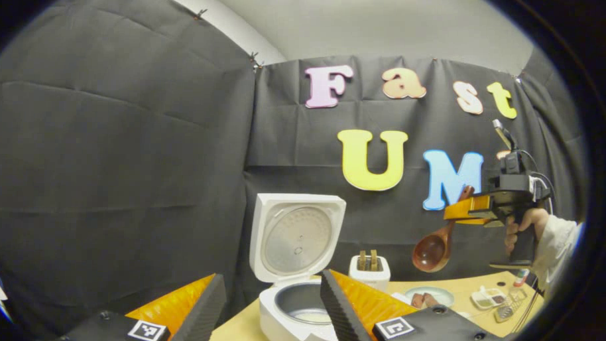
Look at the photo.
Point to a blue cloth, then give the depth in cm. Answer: Not in view
Is the spot at pixel (151, 298) farther from the camera than the rice cooker? Answer: Yes
Estimate the distance from the camera to the spot at pixel (206, 182). Answer: 94.0 centimetres
Next: depth of the spot at pixel (372, 225) minus depth of the spot at pixel (89, 177). Answer: 57.2 centimetres
